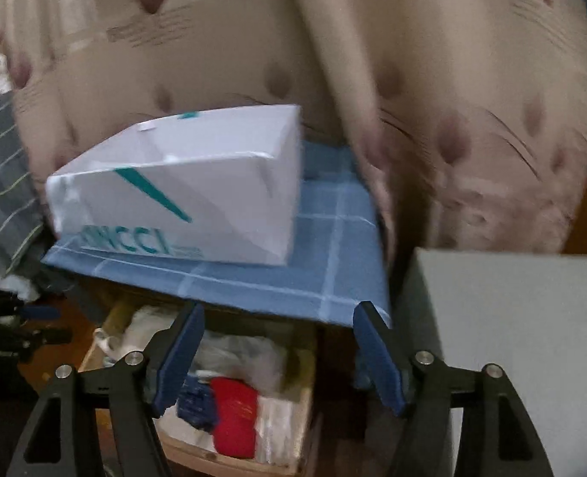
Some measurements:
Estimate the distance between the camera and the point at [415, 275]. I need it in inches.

11.9 in from the camera.

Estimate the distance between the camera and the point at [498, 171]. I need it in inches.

13.0 in from the camera.

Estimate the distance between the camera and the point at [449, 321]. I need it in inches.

8.8 in from the camera.

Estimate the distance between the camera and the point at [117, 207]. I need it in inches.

8.9 in from the camera.

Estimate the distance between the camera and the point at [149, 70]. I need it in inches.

17.8 in from the camera.

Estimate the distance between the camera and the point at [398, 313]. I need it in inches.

13.8 in from the camera.

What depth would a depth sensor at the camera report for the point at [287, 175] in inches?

Looks like 10.0 in.

